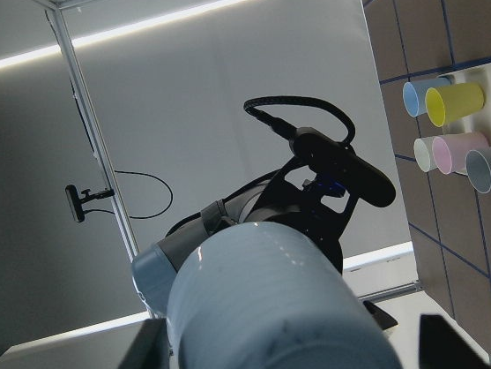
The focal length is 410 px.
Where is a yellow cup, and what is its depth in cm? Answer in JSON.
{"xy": [451, 102], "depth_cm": 75.2}
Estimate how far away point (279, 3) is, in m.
2.305
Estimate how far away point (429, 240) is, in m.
1.230
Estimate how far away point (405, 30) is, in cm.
101.8
